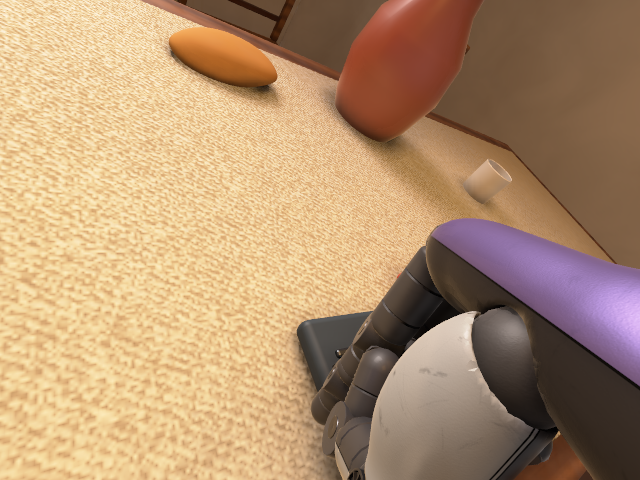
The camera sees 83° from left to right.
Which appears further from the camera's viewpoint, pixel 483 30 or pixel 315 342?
pixel 483 30

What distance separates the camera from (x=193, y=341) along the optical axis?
28.4 cm

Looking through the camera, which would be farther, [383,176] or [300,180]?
[383,176]

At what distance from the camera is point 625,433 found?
7.5 cm

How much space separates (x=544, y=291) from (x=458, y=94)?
2.468 metres

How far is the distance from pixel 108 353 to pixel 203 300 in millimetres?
82

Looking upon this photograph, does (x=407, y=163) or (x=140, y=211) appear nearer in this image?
(x=140, y=211)

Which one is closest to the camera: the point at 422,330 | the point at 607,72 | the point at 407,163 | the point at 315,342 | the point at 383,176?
the point at 422,330

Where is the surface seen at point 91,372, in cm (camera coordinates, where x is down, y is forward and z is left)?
(8.7, 23.6, 15.0)

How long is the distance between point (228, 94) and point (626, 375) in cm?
57.7

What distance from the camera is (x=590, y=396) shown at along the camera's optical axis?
8.4 centimetres

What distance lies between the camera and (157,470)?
0.222 metres

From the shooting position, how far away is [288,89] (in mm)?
682

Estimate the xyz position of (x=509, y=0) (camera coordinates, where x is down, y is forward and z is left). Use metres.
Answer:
(-1.350, 2.023, -1.068)

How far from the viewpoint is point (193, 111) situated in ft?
1.564

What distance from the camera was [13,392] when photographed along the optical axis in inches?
8.26

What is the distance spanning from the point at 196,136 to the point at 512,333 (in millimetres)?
428

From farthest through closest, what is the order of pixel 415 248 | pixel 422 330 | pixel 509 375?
pixel 415 248 → pixel 422 330 → pixel 509 375

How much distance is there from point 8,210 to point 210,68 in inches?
14.44

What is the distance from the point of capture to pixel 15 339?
0.226m

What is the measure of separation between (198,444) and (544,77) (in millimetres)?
2281

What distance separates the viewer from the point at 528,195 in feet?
3.779

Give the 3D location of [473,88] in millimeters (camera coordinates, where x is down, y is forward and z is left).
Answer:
(-918, 2175, -931)
